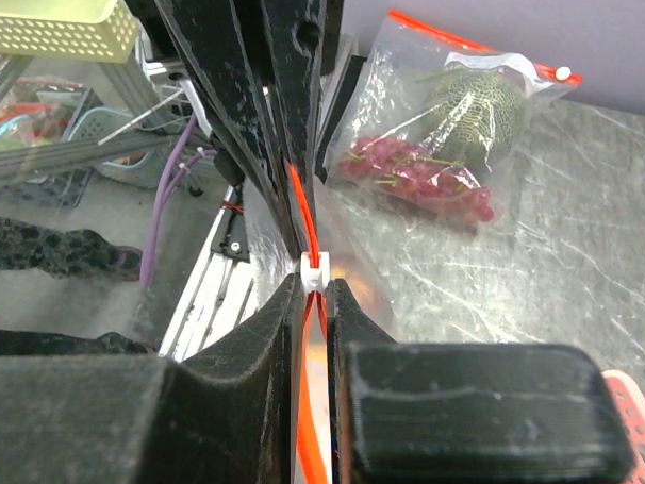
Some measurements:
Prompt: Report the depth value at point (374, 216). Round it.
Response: 0.53 metres

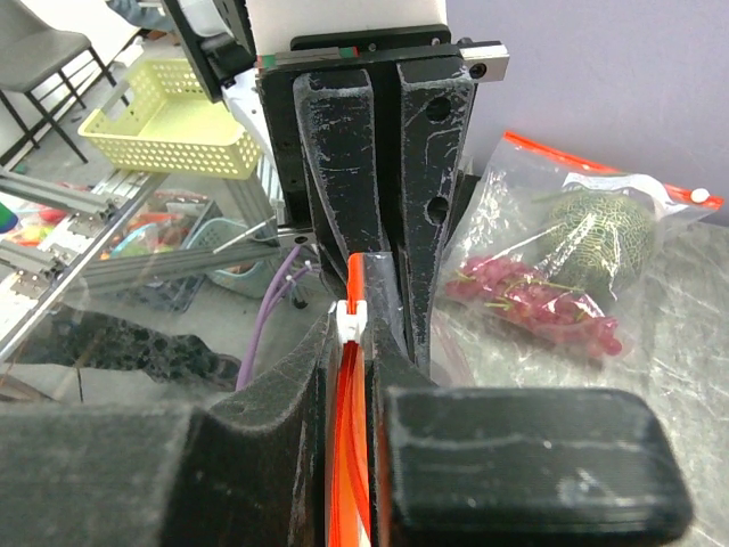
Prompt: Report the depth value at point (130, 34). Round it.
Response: 2.64 metres

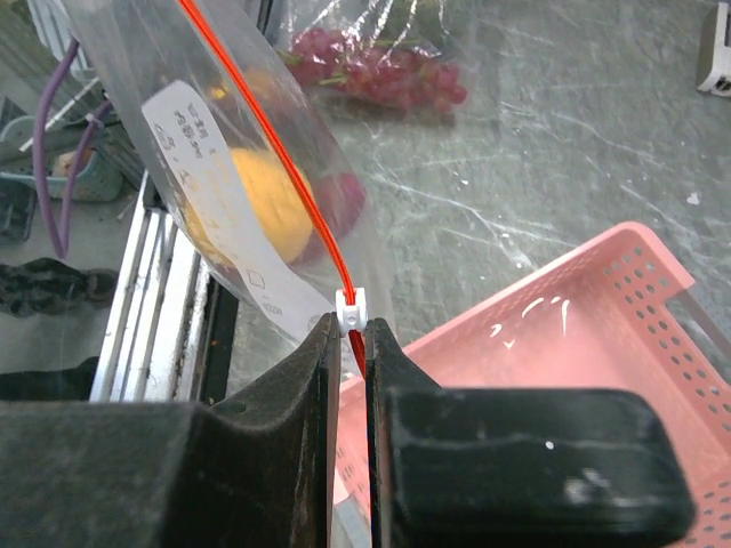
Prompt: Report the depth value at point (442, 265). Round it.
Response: 0.42 metres

